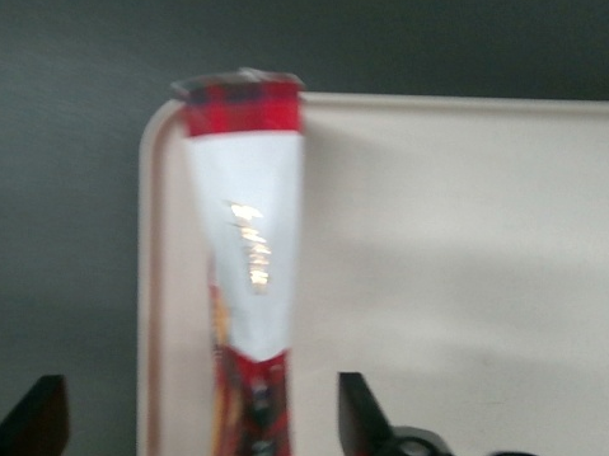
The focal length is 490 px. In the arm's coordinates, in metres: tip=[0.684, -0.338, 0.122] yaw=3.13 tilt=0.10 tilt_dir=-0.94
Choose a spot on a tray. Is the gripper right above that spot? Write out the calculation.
Tray: pixel (469, 262)
Going straight down, the gripper lands at: (224, 300)
Offset right in the image ≈ 0.133 m
Offset up in the image ≈ 0.021 m
Image right, in the arm's axes = (cos(yaw), sin(yaw)) = (cos(3.13), sin(3.13)) = (-1.000, 0.012)
Image up, in the arm's axes = (-sin(yaw), cos(yaw)) = (-0.012, -1.000)
Move = offset right · image right + offset up · image up = 0.133 · (-1.000, 0.012) + 0.021 · (-0.012, -1.000) = (-0.133, -0.019) m
Goal = tip + move = (0.684, -0.338) + (-0.133, -0.019) = (0.551, -0.357) m
Length of the move = √((-0.133)² + (-0.019)²) = 0.134 m
Lined up (within 0.02 m)? 0.134 ≥ 0.02, so no
